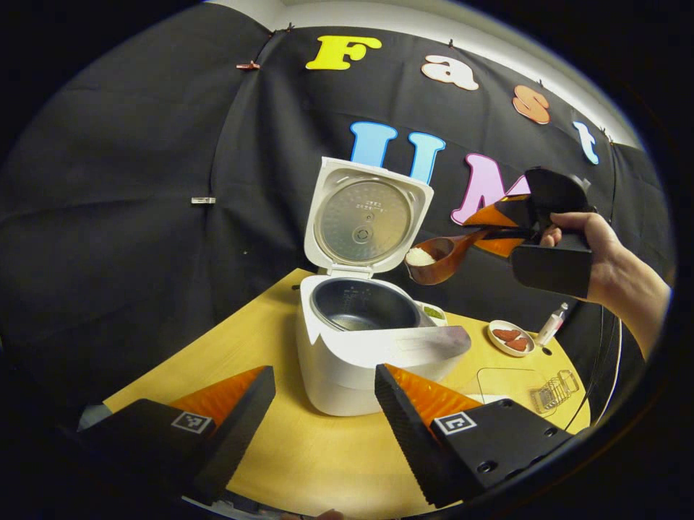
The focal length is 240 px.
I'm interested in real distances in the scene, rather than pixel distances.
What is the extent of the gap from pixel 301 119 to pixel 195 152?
41.5cm

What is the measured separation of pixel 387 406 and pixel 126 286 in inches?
32.59

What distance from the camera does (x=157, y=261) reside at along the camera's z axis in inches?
23.90

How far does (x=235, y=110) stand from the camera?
65.9 cm

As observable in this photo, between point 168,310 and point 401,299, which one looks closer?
point 401,299

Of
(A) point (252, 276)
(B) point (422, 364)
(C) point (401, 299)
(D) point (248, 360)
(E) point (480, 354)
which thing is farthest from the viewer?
(A) point (252, 276)

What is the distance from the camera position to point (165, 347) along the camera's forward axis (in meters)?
0.683

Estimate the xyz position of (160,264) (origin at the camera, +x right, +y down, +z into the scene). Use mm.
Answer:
(-651, 14, 622)

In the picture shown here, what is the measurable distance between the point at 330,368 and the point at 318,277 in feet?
0.840

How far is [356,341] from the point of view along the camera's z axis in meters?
0.249

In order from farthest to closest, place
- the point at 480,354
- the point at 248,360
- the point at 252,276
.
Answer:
the point at 252,276 > the point at 480,354 > the point at 248,360

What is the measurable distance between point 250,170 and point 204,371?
2.569ft

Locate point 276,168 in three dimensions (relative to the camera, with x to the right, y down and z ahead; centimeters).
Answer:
(-25.3, -38.9, 77.0)

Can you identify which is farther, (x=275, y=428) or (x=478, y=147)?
(x=478, y=147)

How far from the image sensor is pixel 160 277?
0.630 metres

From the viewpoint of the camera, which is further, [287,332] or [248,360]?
[287,332]

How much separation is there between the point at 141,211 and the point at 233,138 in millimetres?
472

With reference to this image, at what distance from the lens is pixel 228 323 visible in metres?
0.465

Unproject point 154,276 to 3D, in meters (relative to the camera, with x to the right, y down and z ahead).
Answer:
(-0.672, 0.064, 0.603)

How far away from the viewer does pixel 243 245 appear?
869 millimetres

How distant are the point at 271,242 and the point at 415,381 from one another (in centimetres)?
83.5

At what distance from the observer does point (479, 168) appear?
0.668 meters

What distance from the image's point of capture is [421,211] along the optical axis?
0.463 m
